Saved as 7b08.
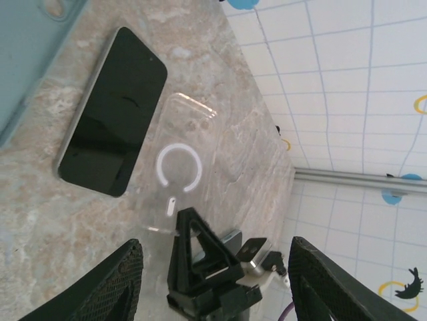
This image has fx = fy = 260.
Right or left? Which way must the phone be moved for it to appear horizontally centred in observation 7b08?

right

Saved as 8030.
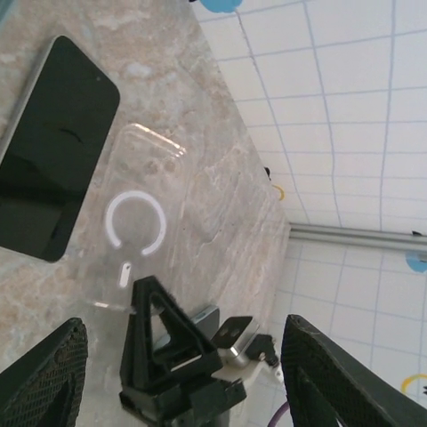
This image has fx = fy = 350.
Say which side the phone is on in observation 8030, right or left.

left

